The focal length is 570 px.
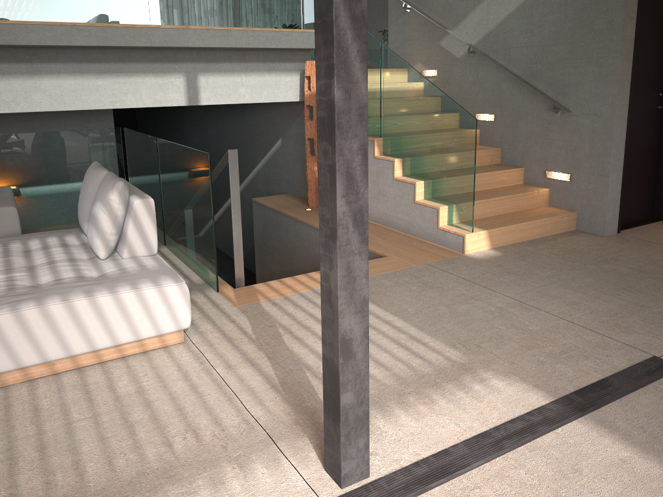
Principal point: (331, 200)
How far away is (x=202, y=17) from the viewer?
5.76 m

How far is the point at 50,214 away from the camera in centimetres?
589

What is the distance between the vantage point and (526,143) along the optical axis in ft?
19.1

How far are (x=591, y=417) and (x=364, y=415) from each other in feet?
3.70

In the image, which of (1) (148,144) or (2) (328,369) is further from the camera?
(1) (148,144)

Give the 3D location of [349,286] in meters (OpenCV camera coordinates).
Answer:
(0.06, 0.29, 1.92)

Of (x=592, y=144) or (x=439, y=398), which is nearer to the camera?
(x=439, y=398)

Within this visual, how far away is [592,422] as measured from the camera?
8.09 feet

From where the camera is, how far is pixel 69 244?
384cm

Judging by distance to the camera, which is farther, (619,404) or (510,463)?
(619,404)

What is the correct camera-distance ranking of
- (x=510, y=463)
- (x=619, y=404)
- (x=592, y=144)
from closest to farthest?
(x=510, y=463) → (x=619, y=404) → (x=592, y=144)

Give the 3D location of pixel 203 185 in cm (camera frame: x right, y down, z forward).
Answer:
(-89, -10, 397)

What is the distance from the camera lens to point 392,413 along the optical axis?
2518 mm

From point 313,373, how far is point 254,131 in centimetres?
575

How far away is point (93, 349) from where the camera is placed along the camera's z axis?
293 cm

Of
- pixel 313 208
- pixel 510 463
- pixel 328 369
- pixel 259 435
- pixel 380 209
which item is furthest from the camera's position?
pixel 313 208

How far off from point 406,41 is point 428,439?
5791mm

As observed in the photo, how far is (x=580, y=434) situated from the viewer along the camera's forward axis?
2382mm

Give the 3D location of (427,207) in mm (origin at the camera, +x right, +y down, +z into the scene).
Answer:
(851, 62, 5101)

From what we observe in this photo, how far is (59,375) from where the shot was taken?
2.91 meters

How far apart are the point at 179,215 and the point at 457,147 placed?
2.36 metres

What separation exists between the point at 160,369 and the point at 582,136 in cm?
420

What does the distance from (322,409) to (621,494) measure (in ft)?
3.94
